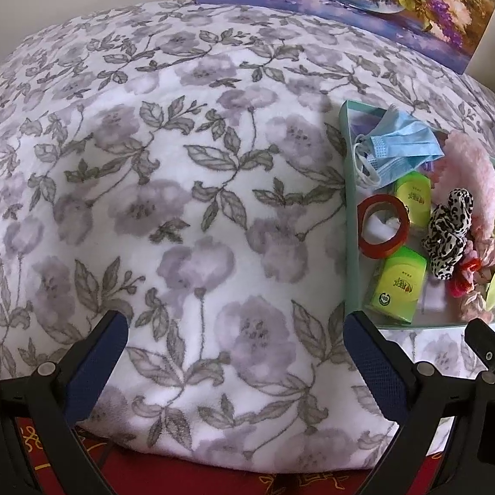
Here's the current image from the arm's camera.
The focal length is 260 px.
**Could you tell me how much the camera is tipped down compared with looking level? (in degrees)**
Approx. 75°.

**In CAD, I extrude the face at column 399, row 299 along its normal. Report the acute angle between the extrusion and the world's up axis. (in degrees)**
Approx. 1°.

